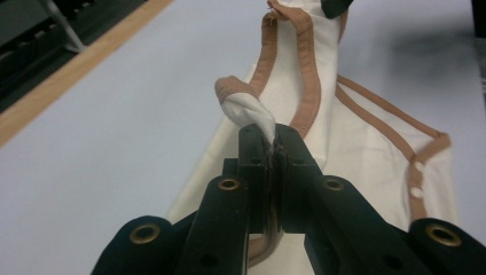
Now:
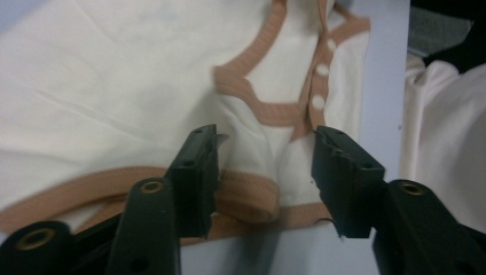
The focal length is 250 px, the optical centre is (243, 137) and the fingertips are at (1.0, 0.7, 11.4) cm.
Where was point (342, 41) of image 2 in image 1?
[427, 160]
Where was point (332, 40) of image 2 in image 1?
[419, 162]
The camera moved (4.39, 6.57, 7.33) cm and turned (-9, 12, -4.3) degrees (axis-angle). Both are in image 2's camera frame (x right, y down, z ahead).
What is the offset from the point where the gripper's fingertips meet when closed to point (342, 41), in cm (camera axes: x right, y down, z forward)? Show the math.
Same point in image 1: (427, 160)
Lens distortion: small
Corrected for the turn = (427, 160) rotated by (9, -12, 4.3) degrees = (355, 130)
Disparity in y = 130 − 41 = 89 px
Pixels from centre = 130 − 137 = -7 px
Depth = (focal length × move down − pixels from centre × move ahead) ÷ disparity = (250 × 6.57 − (-7) × 7.33) ÷ 89 = (1642.5 − (-51.31)) ÷ 89 = 1693.81 ÷ 89 = 19.0 cm
Right of the camera = (x − centre x) × depth ÷ focal length = (342 − 243) × 19.0 ÷ 250 = 7.5 cm
Down from the camera = (y − centre y) × depth ÷ focal length = (41 − 137) × 19.0 ÷ 250 = -7.3 cm
From the fingertips = (right, down, depth) − fingertips = (7.5, -7.3, 19.0) − (1.0, 0.7, 11.4) = (6.5, -8.0, 7.6) cm
If I closed now, would that point be between the fingertips? no
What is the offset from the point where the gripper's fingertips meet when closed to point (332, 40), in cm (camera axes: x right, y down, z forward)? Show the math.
Same point in image 1: (419, 162)
Lens distortion: small
Corrected for the turn = (419, 162) rotated by (9, -12, 4.3) degrees = (348, 132)
Disparity in y = 132 − 40 = 92 px
Pixels from centre = 132 − 137 = -5 px
Depth = (focal length × move down − pixels from centre × move ahead) ÷ disparity = (250 × 6.57 − (-5) × 7.33) ÷ 92 = (1642.5 − (-36.65)) ÷ 92 = 1679.15 ÷ 92 = 18.3 cm
Right of the camera = (x − centre x) × depth ÷ focal length = (332 − 243) × 18.3 ÷ 250 = 6.5 cm
Down from the camera = (y − centre y) × depth ÷ focal length = (40 − 137) × 18.3 ÷ 250 = -7.1 cm
From the fingertips = (right, down, depth) − fingertips = (6.5, -7.1, 18.3) − (1.0, 0.7, 11.4) = (5.5, -7.8, 6.9) cm
If I closed now, would that point be between the fingertips? no
